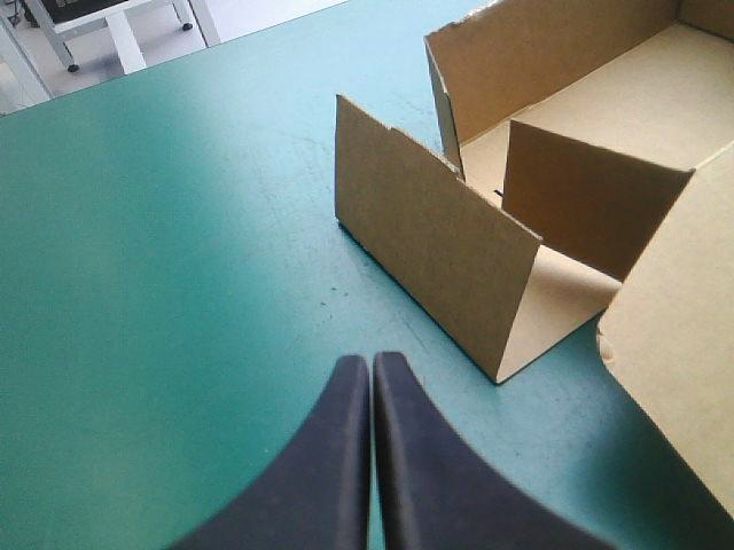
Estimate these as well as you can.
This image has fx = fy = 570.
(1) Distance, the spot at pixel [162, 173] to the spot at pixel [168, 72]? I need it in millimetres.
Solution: 196 millimetres.
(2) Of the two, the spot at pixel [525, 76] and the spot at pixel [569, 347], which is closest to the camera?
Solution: The spot at pixel [569, 347].
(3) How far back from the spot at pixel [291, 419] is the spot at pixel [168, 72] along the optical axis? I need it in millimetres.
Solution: 327 millimetres.
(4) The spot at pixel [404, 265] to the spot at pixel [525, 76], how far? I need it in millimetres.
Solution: 212 millimetres.
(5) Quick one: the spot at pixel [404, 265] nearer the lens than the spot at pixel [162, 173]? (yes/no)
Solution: Yes.
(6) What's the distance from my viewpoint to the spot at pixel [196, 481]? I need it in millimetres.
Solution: 304 millimetres.
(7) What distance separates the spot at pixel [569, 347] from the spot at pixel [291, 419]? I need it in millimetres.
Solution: 164 millimetres.
